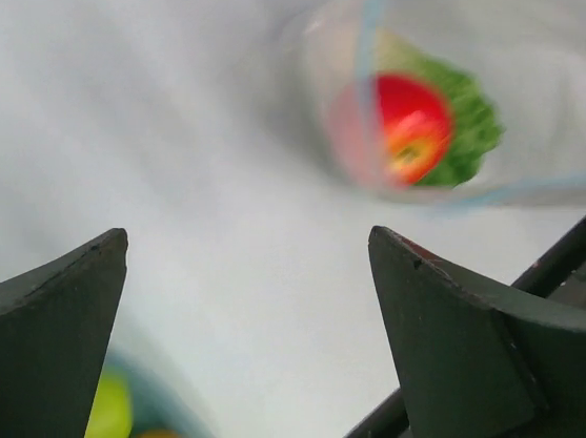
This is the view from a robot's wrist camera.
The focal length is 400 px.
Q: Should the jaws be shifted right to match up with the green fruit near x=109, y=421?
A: nope
